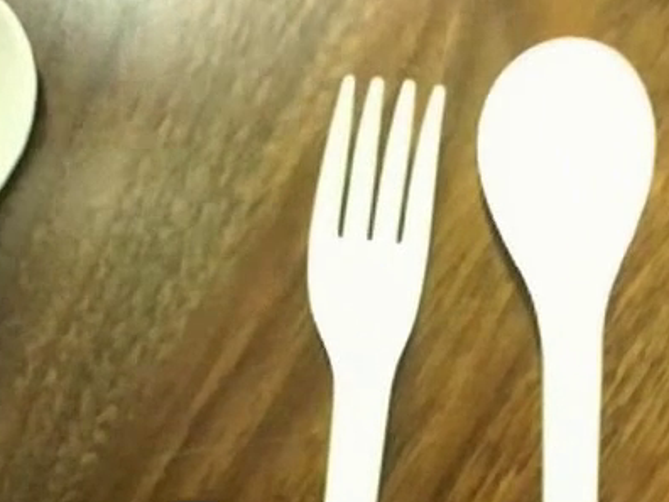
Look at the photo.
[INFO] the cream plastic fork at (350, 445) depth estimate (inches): 10
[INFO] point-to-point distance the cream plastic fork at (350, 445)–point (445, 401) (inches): 1
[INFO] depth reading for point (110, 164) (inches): 10
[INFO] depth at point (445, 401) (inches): 10
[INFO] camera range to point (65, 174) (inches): 10
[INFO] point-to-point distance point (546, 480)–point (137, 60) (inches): 5
